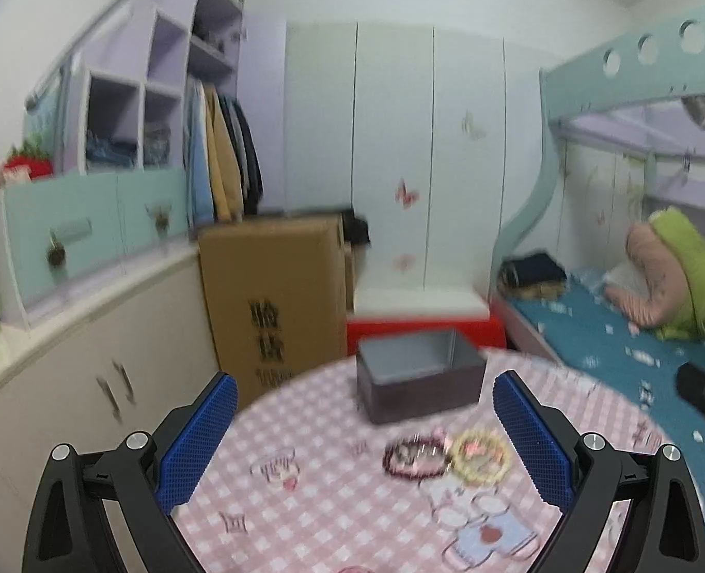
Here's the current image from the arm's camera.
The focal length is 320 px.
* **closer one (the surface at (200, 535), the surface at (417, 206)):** the surface at (200, 535)
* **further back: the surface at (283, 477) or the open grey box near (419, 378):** the open grey box near (419, 378)
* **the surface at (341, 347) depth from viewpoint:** 44.5 inches
